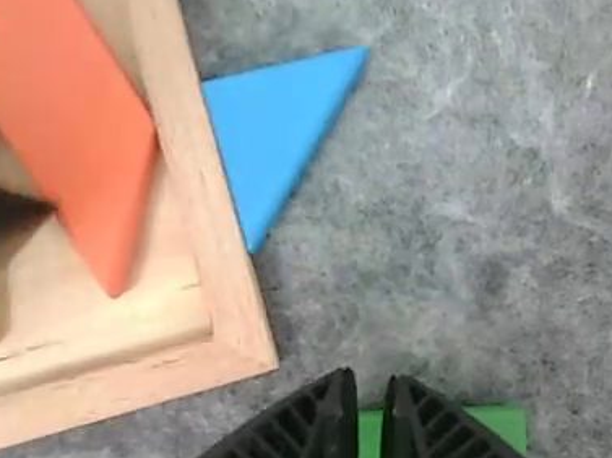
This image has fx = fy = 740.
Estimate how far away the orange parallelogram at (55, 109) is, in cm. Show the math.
Actual span: about 2.5 cm
Endpoints: (7, 140), (121, 69)
Span in the image = sqrt((121 - 7)^2 + (140 - 69)^2) = 134 px
Depth = focal length * actual span / span in the image = 740 * 2.5 / 134 = 13.8 cm
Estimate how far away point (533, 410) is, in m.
0.16
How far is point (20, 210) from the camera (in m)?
0.13
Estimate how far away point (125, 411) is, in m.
0.14
